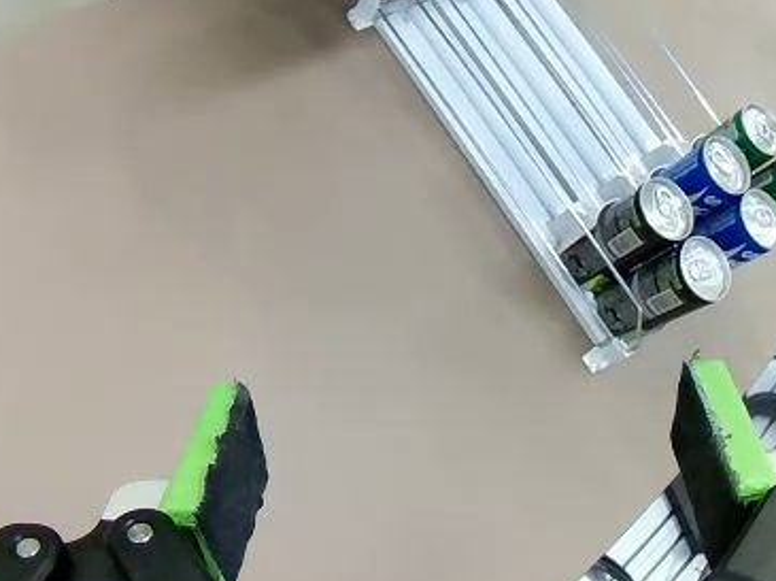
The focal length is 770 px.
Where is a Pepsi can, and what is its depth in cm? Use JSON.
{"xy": [715, 173], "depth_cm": 57.8}
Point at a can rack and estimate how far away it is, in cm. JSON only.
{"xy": [560, 126], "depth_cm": 72.4}
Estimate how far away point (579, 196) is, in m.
0.698
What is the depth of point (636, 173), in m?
0.738
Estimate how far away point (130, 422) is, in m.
0.473
